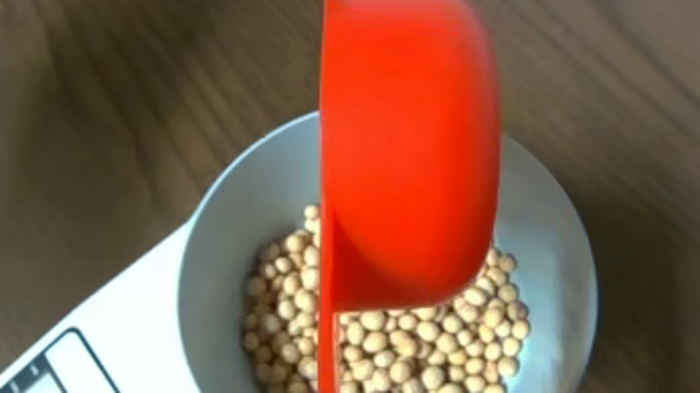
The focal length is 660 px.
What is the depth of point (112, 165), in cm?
31.8
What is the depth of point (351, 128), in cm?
9.5
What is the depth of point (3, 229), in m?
0.312
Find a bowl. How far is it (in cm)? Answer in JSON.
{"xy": [259, 195], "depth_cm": 22.0}
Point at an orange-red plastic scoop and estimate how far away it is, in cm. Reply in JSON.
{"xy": [407, 71], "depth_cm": 9.8}
